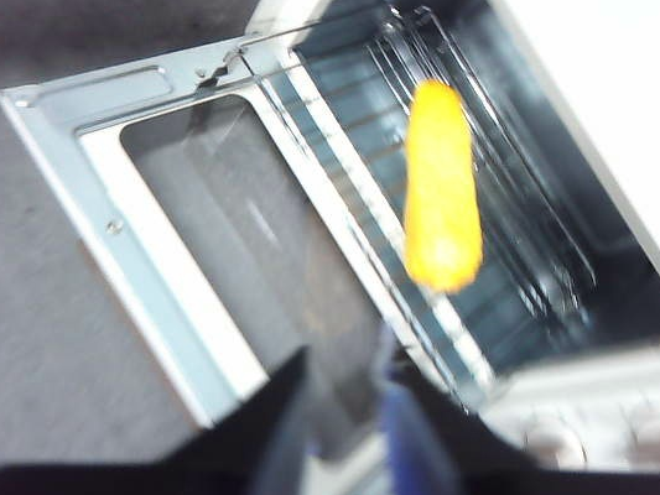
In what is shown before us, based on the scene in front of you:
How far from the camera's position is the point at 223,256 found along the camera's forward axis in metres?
0.355

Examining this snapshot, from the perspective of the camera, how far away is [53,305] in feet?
0.989

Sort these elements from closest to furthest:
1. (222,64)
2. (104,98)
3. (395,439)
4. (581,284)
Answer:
(395,439), (104,98), (222,64), (581,284)

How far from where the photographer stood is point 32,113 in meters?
0.276

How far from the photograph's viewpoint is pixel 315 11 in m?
0.334

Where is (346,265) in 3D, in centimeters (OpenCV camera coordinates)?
(1.1, 1.3, 39.7)

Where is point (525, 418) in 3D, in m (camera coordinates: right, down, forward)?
(0.121, 0.106, 0.340)

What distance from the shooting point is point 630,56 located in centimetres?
25.2

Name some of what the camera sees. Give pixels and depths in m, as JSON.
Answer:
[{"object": "corn", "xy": [443, 193], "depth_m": 0.301}]

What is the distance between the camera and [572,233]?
464 millimetres

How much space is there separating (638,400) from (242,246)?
0.242 metres

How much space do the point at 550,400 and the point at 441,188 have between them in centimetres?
13.9

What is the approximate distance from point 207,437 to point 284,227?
0.982 ft

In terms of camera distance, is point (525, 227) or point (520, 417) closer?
point (520, 417)

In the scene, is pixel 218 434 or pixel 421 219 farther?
pixel 421 219

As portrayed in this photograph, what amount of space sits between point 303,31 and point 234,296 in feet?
0.555

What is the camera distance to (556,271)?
44.1 cm

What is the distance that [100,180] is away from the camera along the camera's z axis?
11.12 inches
